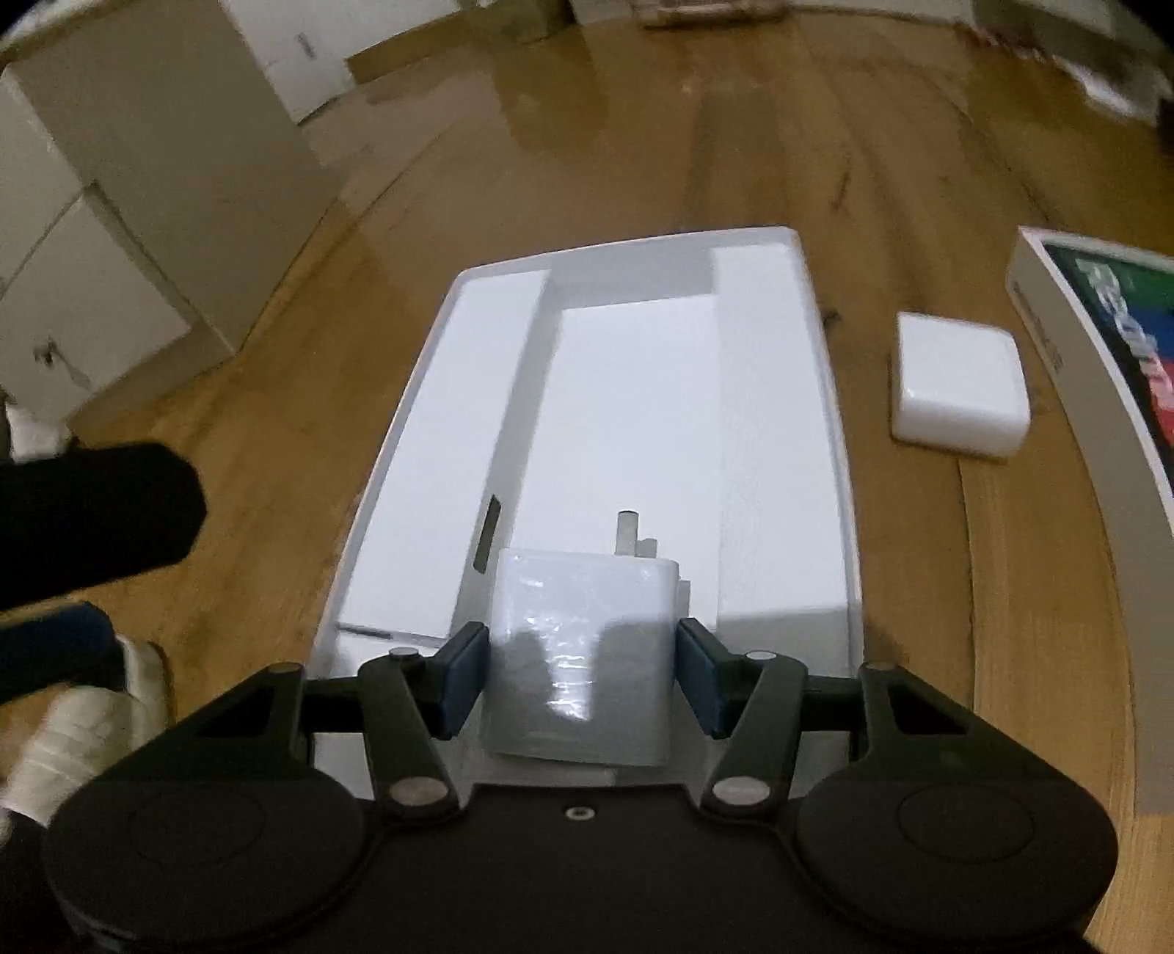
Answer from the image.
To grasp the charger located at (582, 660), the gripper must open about 44 millimetres.
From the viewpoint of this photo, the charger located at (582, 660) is 127 millimetres away.
